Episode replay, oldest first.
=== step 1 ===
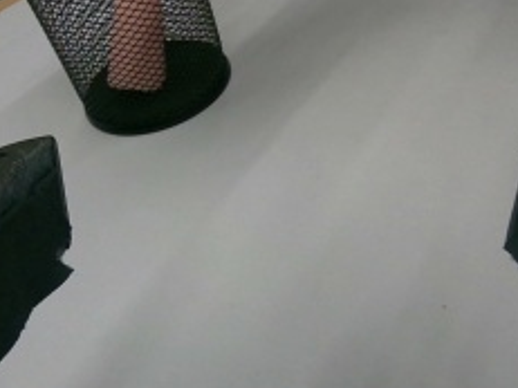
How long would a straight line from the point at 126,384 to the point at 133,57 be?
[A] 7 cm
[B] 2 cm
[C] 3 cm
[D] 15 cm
D
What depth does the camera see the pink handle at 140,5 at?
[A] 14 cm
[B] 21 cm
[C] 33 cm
B
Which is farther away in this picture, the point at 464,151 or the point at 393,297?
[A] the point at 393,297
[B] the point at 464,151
B
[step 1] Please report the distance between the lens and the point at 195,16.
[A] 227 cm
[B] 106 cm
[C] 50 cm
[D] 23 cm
D
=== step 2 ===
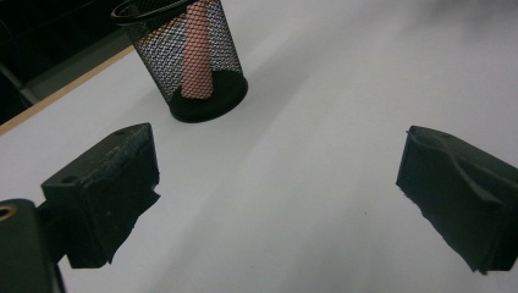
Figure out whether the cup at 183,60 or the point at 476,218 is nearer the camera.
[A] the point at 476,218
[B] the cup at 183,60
A
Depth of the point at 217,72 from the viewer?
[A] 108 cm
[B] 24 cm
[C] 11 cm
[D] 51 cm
B
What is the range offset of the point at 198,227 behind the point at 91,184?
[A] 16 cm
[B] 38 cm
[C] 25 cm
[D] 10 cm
D
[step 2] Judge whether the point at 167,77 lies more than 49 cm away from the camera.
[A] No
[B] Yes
A
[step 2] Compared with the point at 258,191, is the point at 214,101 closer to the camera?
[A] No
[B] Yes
A
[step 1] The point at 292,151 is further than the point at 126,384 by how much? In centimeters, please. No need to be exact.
6 cm.
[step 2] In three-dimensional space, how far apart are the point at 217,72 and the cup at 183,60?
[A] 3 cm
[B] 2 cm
A
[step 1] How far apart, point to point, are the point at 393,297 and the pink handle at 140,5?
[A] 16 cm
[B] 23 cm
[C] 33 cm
A
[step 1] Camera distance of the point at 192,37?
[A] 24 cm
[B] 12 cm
A
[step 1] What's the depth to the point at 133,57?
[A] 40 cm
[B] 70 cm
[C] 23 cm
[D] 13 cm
C
